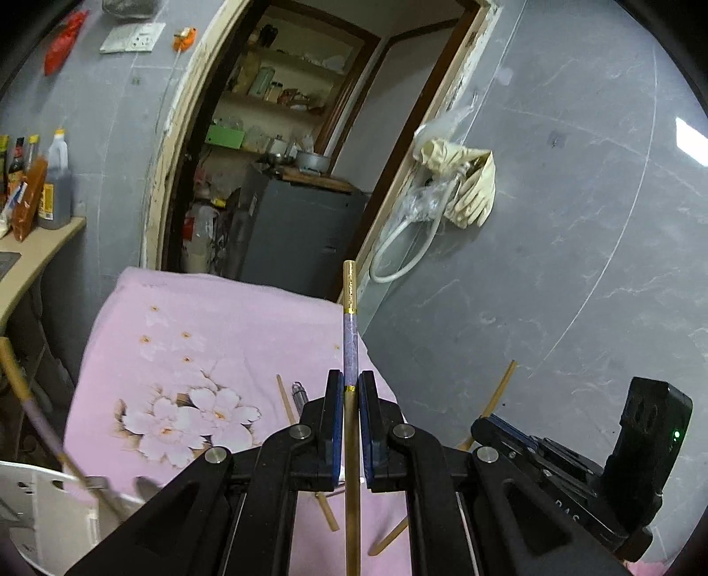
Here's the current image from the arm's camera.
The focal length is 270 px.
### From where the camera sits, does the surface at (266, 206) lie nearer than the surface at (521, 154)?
Nope

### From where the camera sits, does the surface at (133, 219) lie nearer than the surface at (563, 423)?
Nope

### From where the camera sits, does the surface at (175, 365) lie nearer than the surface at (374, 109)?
Yep

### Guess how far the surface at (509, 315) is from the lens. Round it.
Maybe 24 inches.

